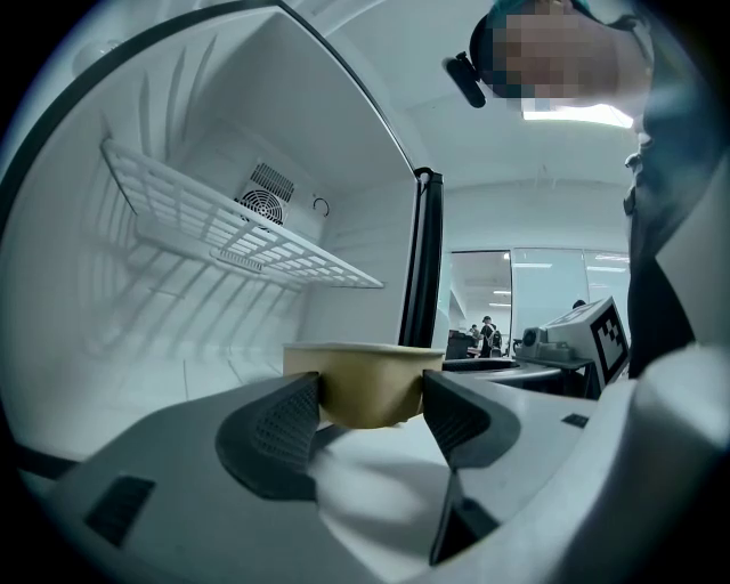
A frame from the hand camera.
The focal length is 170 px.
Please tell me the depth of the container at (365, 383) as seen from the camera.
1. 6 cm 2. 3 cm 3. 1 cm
1.
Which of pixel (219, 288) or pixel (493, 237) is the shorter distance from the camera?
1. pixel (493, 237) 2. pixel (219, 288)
2.
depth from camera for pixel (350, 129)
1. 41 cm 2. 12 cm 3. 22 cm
3.
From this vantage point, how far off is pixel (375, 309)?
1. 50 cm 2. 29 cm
2.
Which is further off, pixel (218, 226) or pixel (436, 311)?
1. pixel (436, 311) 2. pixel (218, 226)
1.
